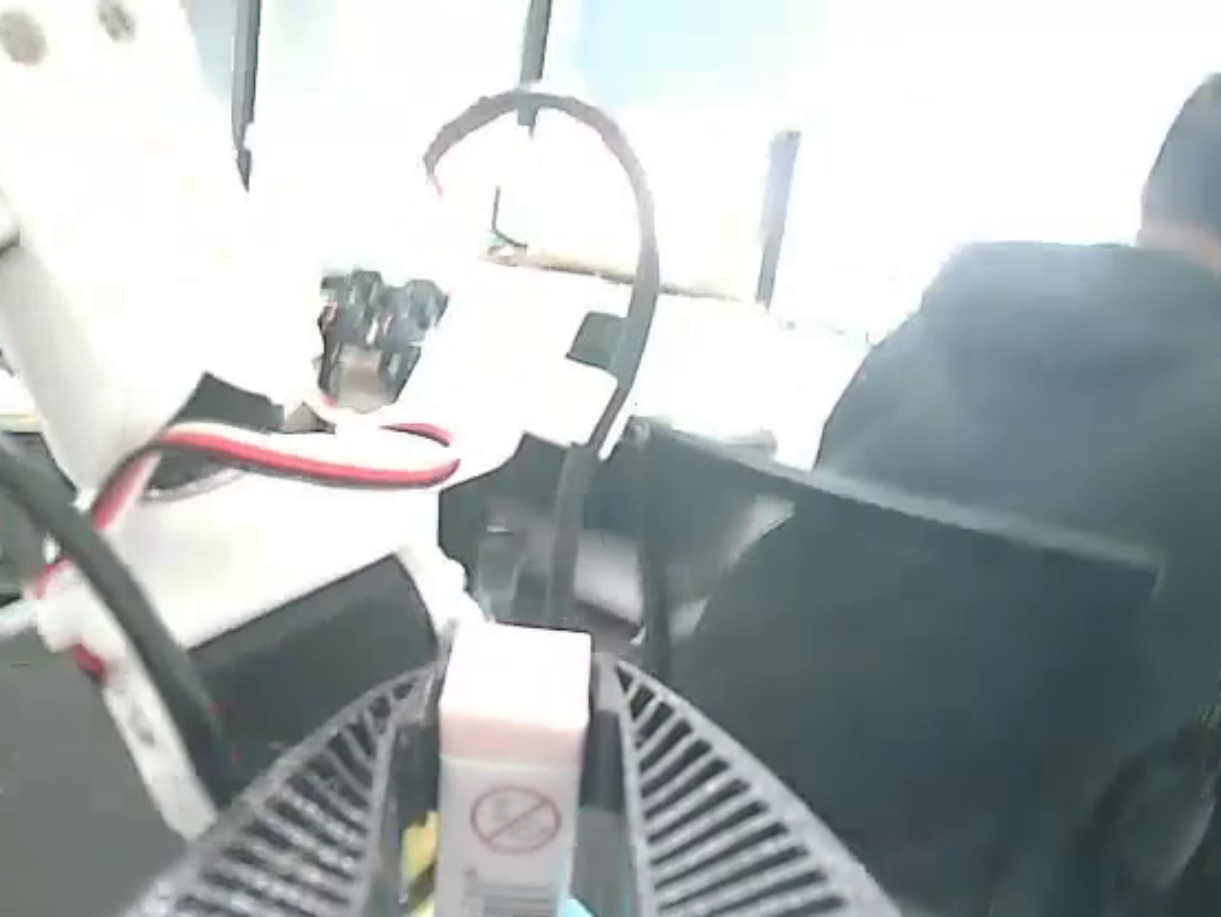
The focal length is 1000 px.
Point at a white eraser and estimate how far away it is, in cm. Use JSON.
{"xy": [512, 704], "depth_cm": 11.7}
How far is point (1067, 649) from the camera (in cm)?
61.7
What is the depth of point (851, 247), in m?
2.23
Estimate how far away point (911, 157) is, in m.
2.13
